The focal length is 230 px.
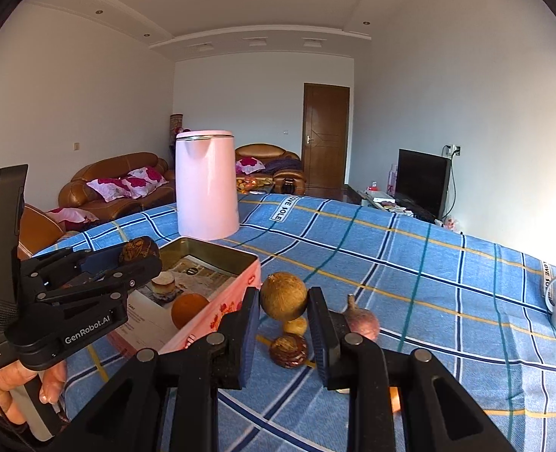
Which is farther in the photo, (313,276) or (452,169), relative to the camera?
(452,169)

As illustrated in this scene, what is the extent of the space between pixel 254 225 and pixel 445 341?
43.2 centimetres

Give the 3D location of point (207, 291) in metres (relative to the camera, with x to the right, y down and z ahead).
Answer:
(-0.097, 0.089, 0.303)

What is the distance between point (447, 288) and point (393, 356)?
0.340 metres

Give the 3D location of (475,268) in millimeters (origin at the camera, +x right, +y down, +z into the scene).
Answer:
(355, 73, 301)

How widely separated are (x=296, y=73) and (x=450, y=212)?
12.417ft

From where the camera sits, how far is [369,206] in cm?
226.8

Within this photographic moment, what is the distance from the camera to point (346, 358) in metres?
0.066

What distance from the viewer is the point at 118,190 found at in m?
1.948

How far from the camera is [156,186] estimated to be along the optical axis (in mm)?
2637

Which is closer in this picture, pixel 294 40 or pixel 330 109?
pixel 294 40

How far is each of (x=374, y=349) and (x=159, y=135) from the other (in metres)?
4.599

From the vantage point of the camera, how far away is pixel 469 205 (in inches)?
46.38

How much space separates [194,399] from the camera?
4.4 cm

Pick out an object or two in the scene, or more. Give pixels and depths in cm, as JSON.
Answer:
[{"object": "tan round fruit", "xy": [283, 301], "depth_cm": 10.5}, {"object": "tin box", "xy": [241, 276], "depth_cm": 26.2}]

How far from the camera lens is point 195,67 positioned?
12.058 ft

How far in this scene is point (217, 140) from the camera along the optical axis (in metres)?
0.408

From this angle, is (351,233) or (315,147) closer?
(351,233)
